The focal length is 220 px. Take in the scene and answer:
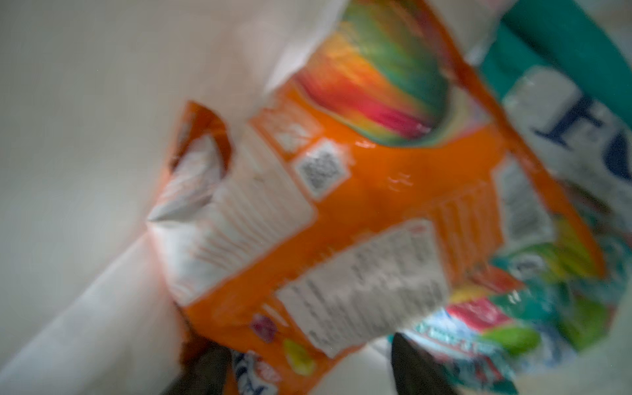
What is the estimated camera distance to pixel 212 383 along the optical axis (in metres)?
0.075

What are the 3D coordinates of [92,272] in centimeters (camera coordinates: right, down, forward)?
(-8.5, 2.2, 8.7)

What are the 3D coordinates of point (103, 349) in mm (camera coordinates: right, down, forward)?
(-76, 47, 81)

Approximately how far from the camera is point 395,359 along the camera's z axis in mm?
83

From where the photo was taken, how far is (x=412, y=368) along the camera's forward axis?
7.2 centimetres

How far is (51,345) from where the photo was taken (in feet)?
0.251

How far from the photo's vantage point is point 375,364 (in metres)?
0.123

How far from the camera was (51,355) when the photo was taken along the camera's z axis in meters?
0.076

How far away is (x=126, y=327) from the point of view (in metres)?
0.086

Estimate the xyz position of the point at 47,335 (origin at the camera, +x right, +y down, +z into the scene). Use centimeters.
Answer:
(-9.1, 4.0, 7.7)

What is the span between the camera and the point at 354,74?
64mm

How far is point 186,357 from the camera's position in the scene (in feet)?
0.298
